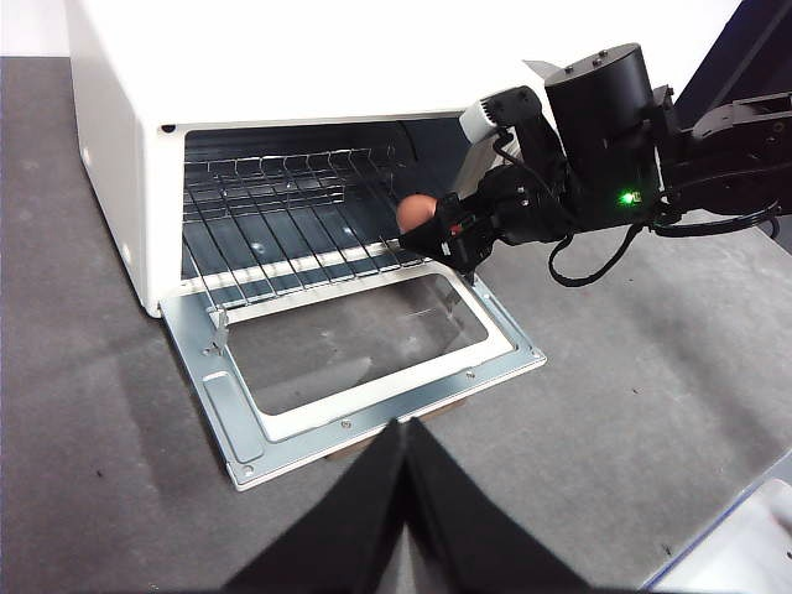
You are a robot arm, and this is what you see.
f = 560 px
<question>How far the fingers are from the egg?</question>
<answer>40.5 centimetres</answer>
